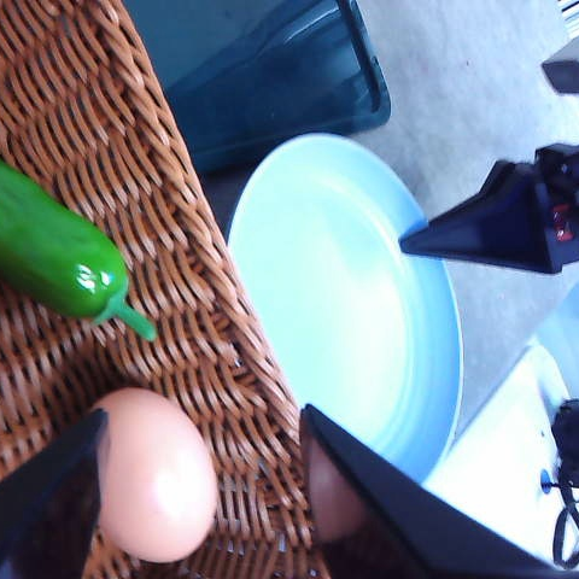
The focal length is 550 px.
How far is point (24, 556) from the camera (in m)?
0.08
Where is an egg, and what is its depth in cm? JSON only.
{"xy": [155, 463], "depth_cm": 17.7}
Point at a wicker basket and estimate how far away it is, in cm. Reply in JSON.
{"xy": [50, 81], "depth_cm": 20.0}
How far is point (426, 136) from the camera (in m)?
0.45
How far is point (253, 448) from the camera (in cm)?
20.5
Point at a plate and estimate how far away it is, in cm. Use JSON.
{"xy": [358, 314], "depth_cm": 33.5}
